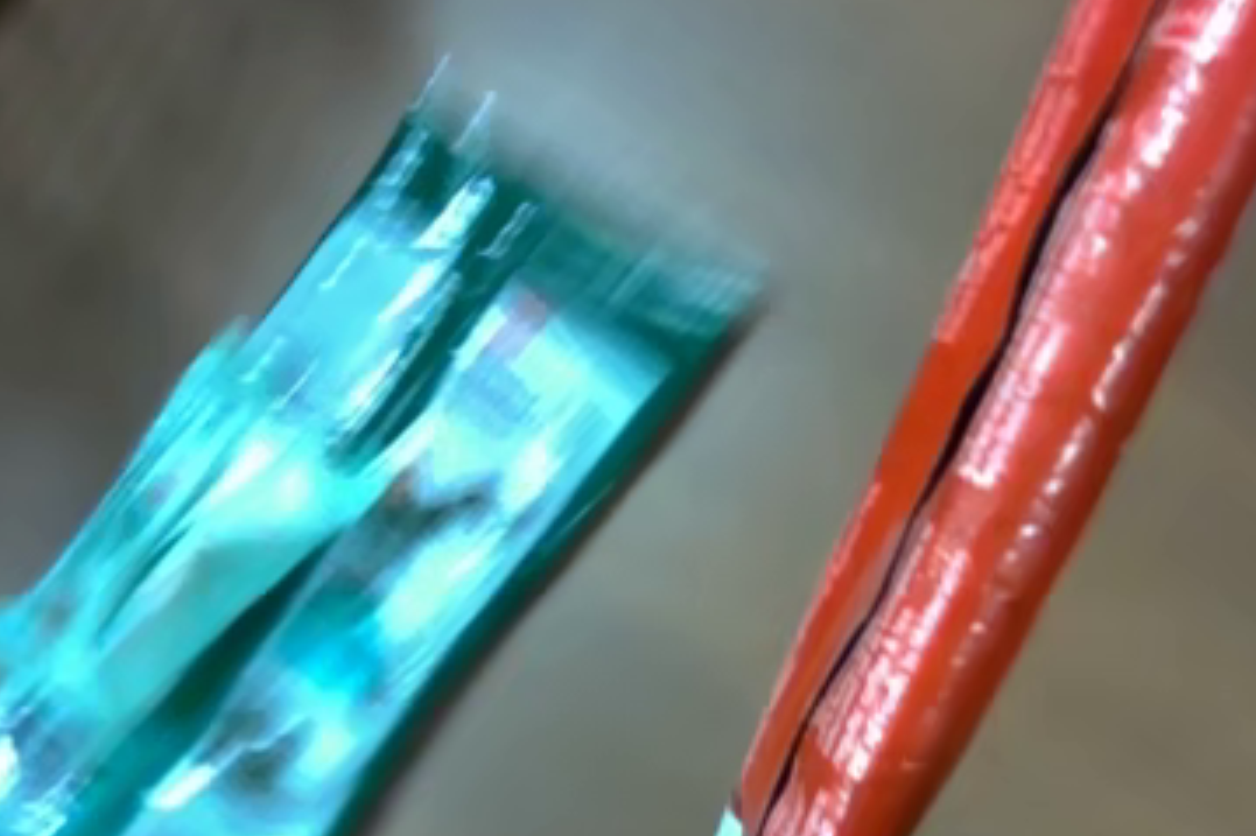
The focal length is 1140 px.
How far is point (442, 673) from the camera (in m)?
0.346
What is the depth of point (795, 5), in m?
0.375
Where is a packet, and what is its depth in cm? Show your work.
Position in the image: (603, 330)
Edges: (314, 563), (466, 670)
Span in the image = sqrt((466 - 314)**2 + (670 - 563)**2) = 186 px
Physical span ~ 6.0 cm
Distance = focal length * physical span / span in the image = 1140 * 6.0 / 186 = 36.8 cm
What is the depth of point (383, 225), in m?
0.377
